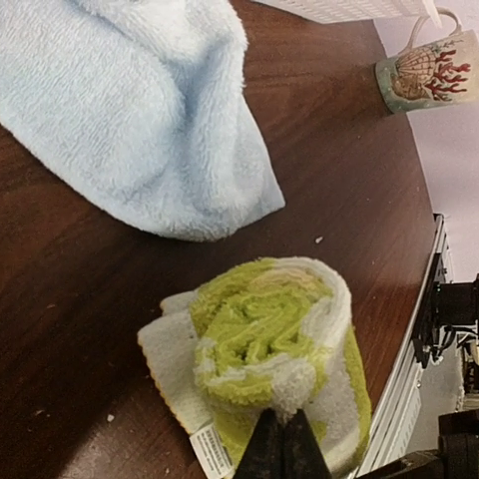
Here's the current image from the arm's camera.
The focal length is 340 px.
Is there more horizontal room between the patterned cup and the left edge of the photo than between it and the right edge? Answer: yes
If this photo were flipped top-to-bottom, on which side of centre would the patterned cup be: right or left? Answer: right
